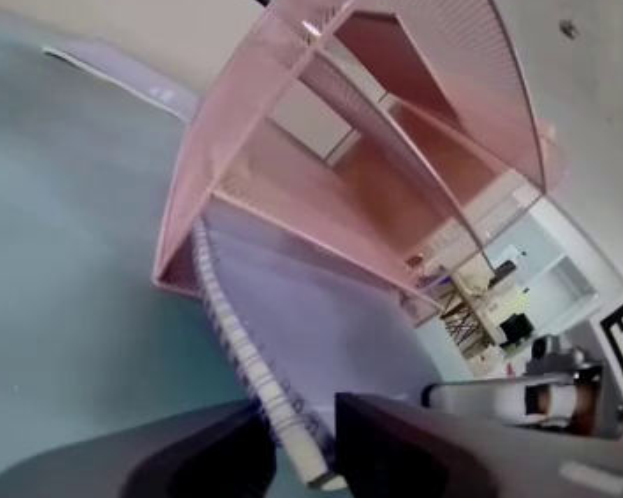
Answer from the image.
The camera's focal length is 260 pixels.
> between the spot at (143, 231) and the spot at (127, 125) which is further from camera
The spot at (127, 125)
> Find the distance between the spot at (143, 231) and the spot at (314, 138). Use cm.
Approximately 36.6 cm
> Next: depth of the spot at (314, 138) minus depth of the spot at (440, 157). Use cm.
Approximately 14.8 cm
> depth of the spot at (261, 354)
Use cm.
Approximately 9.4 cm
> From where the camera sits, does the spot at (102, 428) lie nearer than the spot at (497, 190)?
Yes
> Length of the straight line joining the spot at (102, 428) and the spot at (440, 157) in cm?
Approximately 39.6 cm
